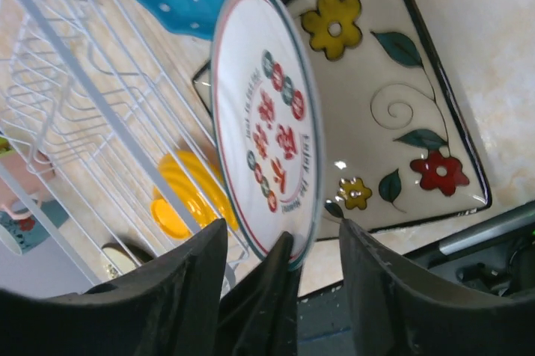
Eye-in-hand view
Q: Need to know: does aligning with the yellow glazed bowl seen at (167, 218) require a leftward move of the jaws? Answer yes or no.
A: yes
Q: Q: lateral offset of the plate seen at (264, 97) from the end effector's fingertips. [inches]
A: I'd say 0.5 inches left.
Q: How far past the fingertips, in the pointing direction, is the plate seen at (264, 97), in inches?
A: 3.4 inches from the fingertips.
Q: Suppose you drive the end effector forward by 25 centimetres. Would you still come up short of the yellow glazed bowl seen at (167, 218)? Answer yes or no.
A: no
